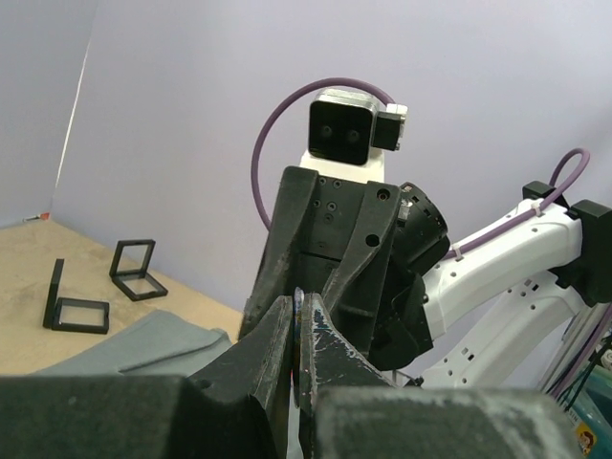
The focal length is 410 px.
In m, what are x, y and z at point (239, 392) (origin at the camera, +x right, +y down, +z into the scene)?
(-0.011, 0.026, 0.066)

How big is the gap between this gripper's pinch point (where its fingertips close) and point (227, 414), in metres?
0.105

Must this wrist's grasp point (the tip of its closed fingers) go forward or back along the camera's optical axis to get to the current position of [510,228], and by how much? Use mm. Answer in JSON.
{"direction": "forward", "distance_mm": 244}

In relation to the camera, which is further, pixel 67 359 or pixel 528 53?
pixel 528 53

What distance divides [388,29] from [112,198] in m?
0.609

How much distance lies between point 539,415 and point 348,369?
0.052 metres

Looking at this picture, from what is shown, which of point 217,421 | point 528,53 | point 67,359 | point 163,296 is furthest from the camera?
point 163,296

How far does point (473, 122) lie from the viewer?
25.84 inches

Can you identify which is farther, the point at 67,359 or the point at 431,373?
the point at 67,359

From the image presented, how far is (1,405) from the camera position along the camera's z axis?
1.31 inches

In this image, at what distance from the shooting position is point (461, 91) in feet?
2.139

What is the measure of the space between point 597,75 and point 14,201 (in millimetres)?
1022

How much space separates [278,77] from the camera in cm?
71.3

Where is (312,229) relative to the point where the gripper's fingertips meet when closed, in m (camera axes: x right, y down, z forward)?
(0.006, -0.026, 0.098)

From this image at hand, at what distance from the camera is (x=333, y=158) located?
27.3 cm

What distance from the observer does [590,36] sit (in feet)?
1.972

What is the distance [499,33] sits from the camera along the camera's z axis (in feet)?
2.054

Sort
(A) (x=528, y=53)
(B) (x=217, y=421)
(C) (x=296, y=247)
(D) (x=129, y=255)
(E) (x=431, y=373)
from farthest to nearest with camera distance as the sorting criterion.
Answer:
1. (D) (x=129, y=255)
2. (A) (x=528, y=53)
3. (E) (x=431, y=373)
4. (C) (x=296, y=247)
5. (B) (x=217, y=421)

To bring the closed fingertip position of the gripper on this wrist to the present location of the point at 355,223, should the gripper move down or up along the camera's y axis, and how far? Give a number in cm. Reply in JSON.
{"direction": "up", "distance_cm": 3.0}

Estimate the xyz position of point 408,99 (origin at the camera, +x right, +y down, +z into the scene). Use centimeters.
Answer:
(17.0, -21.3, 67.2)

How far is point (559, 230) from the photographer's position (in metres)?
0.372

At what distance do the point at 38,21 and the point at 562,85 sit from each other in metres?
0.841

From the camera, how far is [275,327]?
0.108 m

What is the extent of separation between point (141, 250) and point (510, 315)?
2.117 feet

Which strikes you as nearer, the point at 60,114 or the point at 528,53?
the point at 528,53

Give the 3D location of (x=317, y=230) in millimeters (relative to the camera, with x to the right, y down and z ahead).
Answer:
(7, 1, 246)

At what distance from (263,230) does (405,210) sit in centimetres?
49.0
